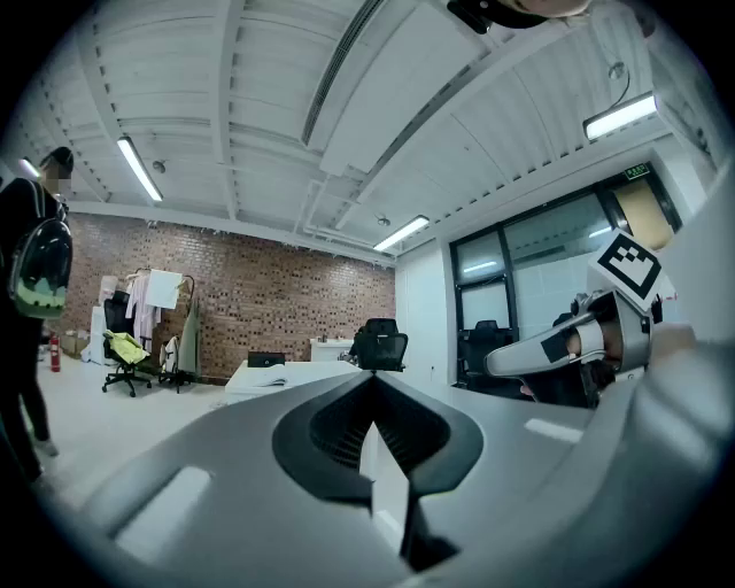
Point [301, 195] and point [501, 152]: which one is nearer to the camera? Point [501, 152]
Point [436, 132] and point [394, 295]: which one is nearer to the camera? Point [436, 132]
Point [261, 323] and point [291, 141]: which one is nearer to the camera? Point [291, 141]
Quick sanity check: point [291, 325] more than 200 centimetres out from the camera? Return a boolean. True
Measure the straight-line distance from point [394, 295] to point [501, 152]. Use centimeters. 321 centimetres
